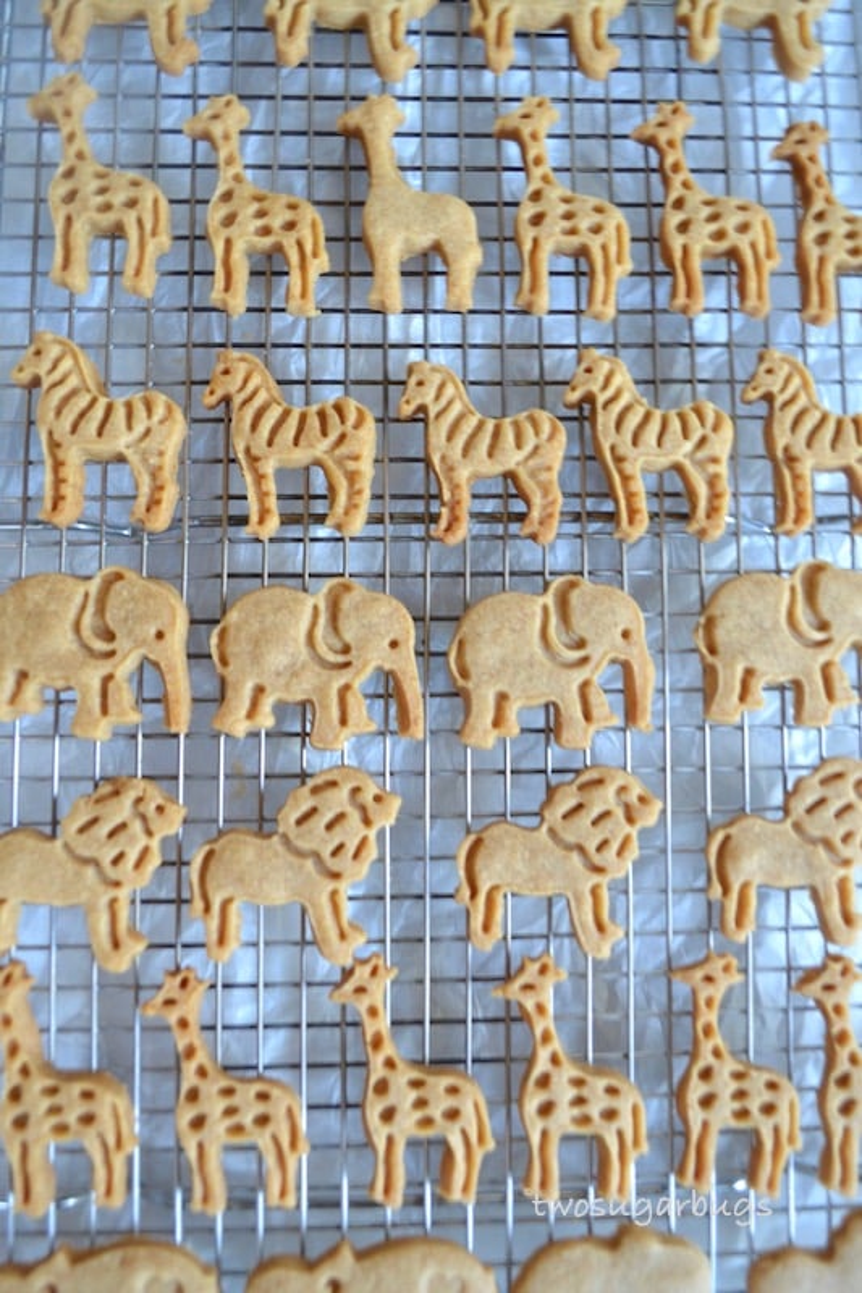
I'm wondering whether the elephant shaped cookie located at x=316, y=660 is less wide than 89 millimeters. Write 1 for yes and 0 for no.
1
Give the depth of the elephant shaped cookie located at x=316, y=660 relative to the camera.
393 millimeters.
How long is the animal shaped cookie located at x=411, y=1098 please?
57 millimeters.
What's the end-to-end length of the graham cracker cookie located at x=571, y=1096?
55 millimeters.
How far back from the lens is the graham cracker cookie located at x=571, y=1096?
385 millimeters.
